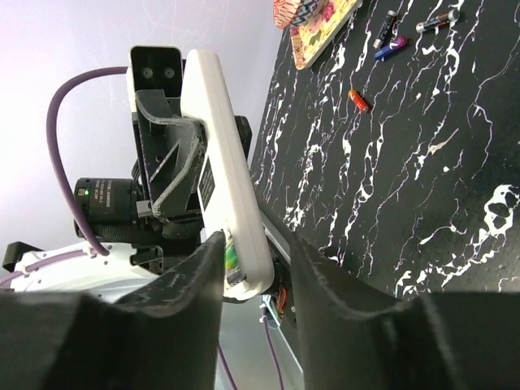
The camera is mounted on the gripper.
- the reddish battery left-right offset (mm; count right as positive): 126
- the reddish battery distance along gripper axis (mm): 297
